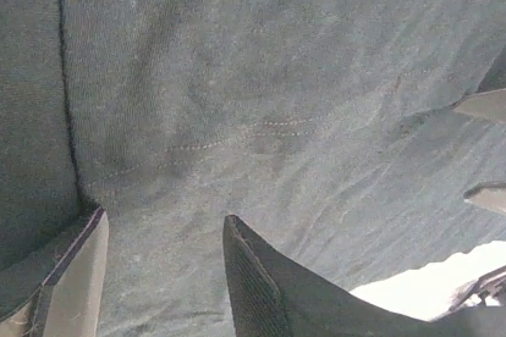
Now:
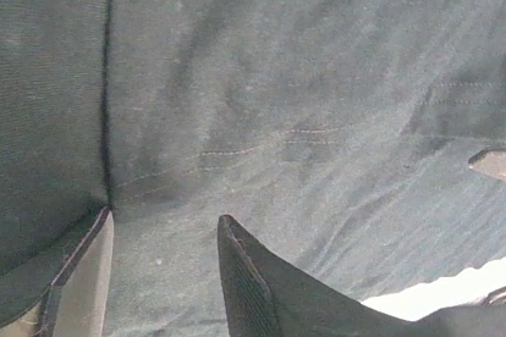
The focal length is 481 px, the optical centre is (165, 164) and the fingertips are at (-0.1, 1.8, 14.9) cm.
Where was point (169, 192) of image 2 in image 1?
[140, 189]
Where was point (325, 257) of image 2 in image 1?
[305, 245]
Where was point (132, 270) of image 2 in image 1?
[111, 269]
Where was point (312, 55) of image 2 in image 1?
[274, 48]
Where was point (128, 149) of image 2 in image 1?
[94, 148]
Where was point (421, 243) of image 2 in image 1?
[405, 230]
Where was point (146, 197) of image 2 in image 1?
[117, 195]
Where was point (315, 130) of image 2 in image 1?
[283, 122]
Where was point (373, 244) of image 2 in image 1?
[355, 233]
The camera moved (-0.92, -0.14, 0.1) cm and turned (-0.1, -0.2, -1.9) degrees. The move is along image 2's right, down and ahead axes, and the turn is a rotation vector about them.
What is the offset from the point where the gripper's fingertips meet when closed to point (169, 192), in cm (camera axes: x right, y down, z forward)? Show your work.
In image 1: (140, 189)
Lens distortion: small
With the camera's turn undone = (140, 189) rotated by (0.1, 0.2, 1.9) degrees = (141, 187)
Parallax in x = 141 − 169 = -28 px
Pixels from centre = 141 − 165 = -24 px
Depth = (focal length × move right − pixels from centre × move ahead) / parallax = (481 × (-0.92) − (-24) × 0.1) / (-28) = (-442.52 − (-2.4)) / (-28) = -440.12 / (-28) = 15.7 cm
Right of the camera = (x − centre x) × depth / focal length = (169 − 165) × 15.7 / 481 = 0.1 cm
Down from the camera = (y − centre y) × depth / focal length = (192 − 164) × 15.7 / 481 = 0.9 cm
Offset = (right, down, depth) − fingertips = (0.1, 0.9, 15.7) − (-0.1, 1.8, 14.9) = (0.2, -0.9, 0.8) cm
Is that point where the fingertips would close? maybe
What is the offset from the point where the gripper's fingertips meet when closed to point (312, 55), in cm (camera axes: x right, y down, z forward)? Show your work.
In image 1: (274, 48)
Lens distortion: small
With the camera's turn undone = (274, 48) rotated by (0.1, 0.2, 1.9) degrees = (280, 51)
Parallax in x = 280 − 312 = -32 px
Pixels from centre = 280 − 165 = 115 px
Depth = (focal length × move right − pixels from centre × move ahead) / parallax = (481 × (-0.92) − 115 × 0.1) / (-32) = (-442.52 − 11.5) / (-32) = -454.02 / (-32) = 14.2 cm
Right of the camera = (x − centre x) × depth / focal length = (312 − 165) × 14.2 / 481 = 4.3 cm
Down from the camera = (y − centre y) × depth / focal length = (55 − 164) × 14.2 / 481 = -3.2 cm
Offset = (right, down, depth) − fingertips = (4.3, -3.2, 14.2) − (-0.1, 1.8, 14.9) = (4.4, -5.0, -0.7) cm
Is that point where the fingertips would close? no
